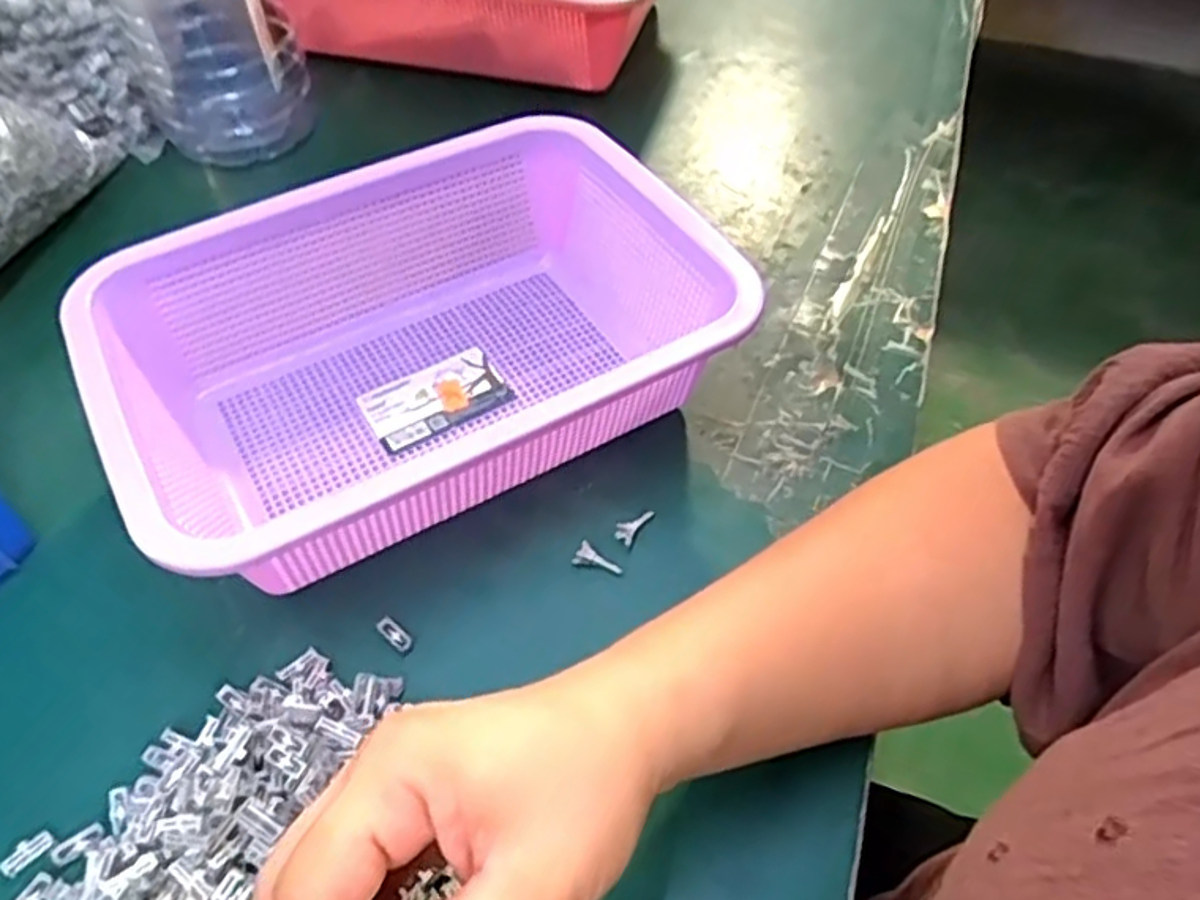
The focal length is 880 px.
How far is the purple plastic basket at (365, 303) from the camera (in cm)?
40.6
